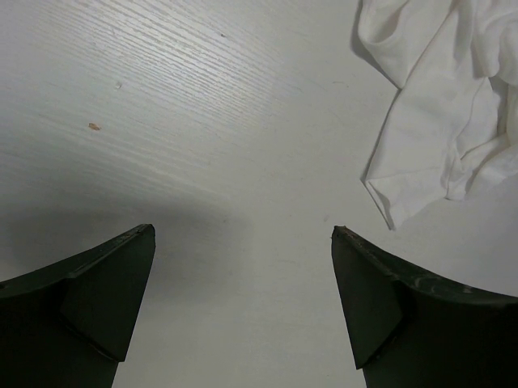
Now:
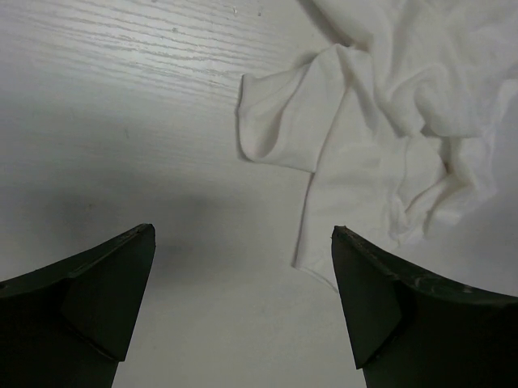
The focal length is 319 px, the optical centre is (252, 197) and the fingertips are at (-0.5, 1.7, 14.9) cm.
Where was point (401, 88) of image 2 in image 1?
[495, 22]
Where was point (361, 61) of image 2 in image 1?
out of view
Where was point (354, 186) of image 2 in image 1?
[428, 114]
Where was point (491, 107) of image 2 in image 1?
out of view
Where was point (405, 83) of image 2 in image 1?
[499, 18]
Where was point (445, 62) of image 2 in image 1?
out of view
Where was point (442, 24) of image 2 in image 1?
out of view
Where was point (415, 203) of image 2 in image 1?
[469, 154]
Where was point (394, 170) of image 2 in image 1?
[462, 110]
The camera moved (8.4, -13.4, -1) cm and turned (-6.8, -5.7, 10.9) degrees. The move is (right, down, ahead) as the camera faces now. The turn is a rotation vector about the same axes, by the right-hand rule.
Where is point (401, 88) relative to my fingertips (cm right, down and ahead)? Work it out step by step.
Same point in image 1: (495, 22)
Lens distortion: small
Without the rotation = (495, 22) rotated by (6.8, 5.7, -10.9) degrees = (526, -105)
Parallax in y = -105 - 88 = -193 px
Pixels from centre = -105 - 197 = -302 px
Depth = (focal length * move down - pixels from centre * move ahead) / parallax = (319 * (-13.4) - (-302) * (-1)) / (-193) = (-4274.6 - 302) / (-193) = -4576.6 / (-193) = 23.7 cm
Right of the camera ~ 11.2 cm
Down from the camera ~ -8.2 cm
From the fingertips = (right, down, depth) - fingertips = (11.2, -8.2, 23.7) - (-0.5, 1.7, 14.9) = (11.7, -9.9, 8.8) cm
Would the fingertips close on that exact spot? no
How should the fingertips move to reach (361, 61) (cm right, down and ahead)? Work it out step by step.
Same point in image 1: out of view, so can't triangulate
Depth by eye ~ 22.4 cm
Right of the camera = (x - centre x) * depth / focal length = (361 - 252) * 22.4 / 319 = 7.7 cm
Down from the camera = (y - centre y) * depth / focal length = (61 - 197) * 22.4 / 319 = -9.5 cm
From the fingertips = (right, down, depth) - fingertips = (7.7, -9.5, 22.4) - (-0.5, 1.7, 14.9) = (8.2, -11.2, 7.5) cm
Would the fingertips close on that exact spot? no
